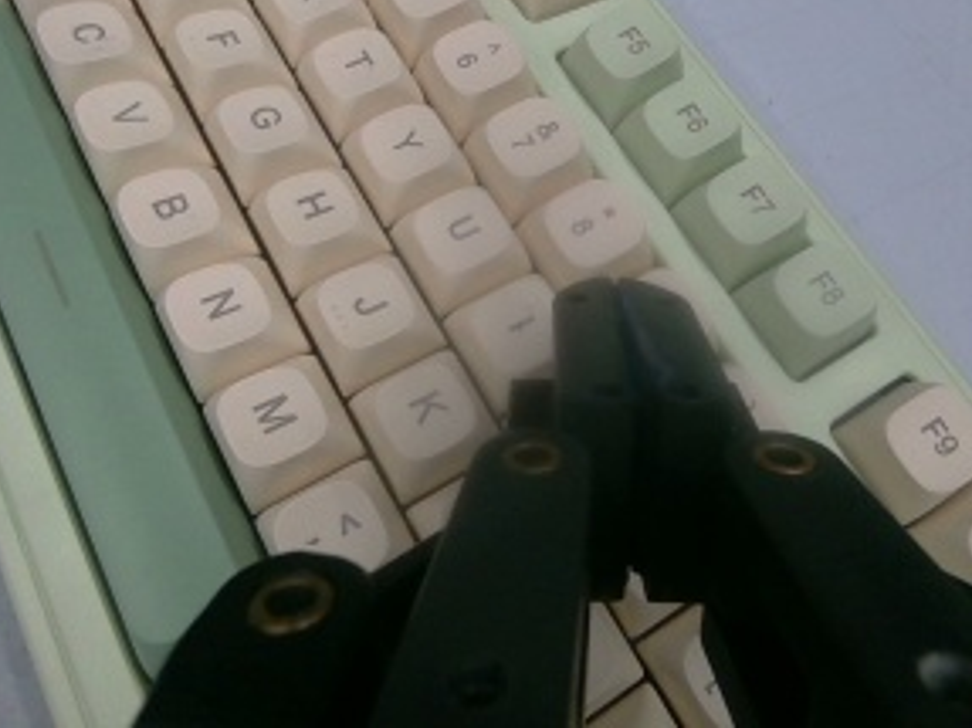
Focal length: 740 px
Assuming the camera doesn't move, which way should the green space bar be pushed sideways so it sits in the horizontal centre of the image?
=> right
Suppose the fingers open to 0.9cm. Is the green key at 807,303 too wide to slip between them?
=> yep
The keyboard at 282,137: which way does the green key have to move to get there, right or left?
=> left
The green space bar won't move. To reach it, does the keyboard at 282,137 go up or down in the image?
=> down
